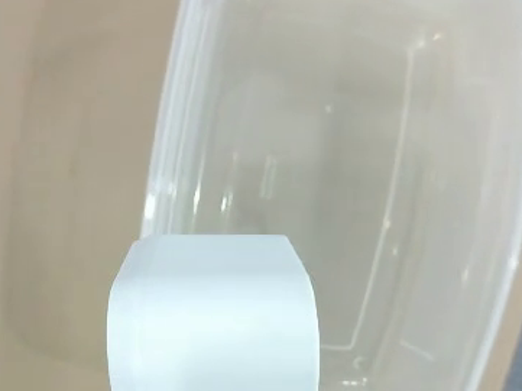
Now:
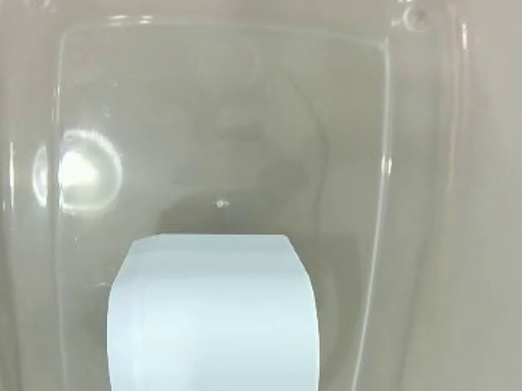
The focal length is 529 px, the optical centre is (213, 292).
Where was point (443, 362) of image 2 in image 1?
[432, 208]
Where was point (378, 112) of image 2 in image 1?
[404, 78]
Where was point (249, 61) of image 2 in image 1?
[348, 45]
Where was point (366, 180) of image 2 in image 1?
[396, 110]
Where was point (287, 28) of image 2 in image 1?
[366, 33]
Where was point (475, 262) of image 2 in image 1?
[448, 154]
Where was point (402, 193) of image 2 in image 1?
[413, 119]
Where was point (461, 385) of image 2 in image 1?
[443, 219]
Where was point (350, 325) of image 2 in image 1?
[384, 184]
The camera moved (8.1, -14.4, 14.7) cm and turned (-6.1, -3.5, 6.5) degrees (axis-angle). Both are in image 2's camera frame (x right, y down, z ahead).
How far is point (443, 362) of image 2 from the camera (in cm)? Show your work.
Same point in image 1: (432, 208)
Lens distortion: too large to triangulate
Depth by eye ~ 19.0 cm
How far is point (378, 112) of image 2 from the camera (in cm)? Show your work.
Same point in image 1: (404, 78)
Lens distortion: too large to triangulate
Depth by eye ~ 17.0 cm
